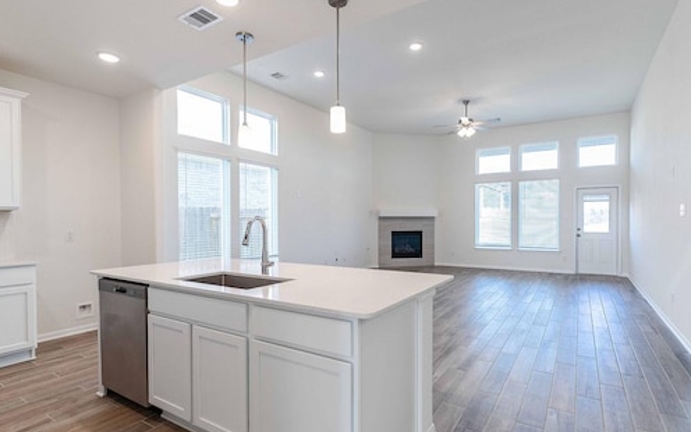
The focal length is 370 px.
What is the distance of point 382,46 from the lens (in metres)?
4.51

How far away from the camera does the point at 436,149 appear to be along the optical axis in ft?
30.8

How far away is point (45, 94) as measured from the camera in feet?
13.3

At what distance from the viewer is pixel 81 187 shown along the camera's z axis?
4323 mm

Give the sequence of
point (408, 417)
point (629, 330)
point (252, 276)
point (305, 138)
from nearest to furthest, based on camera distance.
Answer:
point (408, 417)
point (252, 276)
point (629, 330)
point (305, 138)

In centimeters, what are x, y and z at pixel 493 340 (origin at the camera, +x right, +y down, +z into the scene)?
(150, 126, 366)

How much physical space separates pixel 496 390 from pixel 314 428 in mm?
1612

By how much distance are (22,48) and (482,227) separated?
8.45 m

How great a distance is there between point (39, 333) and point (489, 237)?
8276mm

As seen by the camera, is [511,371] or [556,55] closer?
[511,371]

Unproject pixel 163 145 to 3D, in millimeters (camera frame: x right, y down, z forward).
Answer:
(-2076, -804, 4347)

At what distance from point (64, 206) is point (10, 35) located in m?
1.79

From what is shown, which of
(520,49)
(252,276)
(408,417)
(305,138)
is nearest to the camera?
(408,417)

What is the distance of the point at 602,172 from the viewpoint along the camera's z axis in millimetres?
7545

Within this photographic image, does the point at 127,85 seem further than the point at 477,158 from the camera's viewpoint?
No

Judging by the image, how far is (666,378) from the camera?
8.88 feet

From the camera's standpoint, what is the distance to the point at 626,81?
5.68 metres

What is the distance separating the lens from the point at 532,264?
27.0 ft

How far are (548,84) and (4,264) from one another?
23.2ft

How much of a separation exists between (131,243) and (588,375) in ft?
15.9

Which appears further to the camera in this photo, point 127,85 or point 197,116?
point 197,116

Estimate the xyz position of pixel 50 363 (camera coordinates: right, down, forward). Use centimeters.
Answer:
(-264, 133, 340)

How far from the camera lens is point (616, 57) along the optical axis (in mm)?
4827
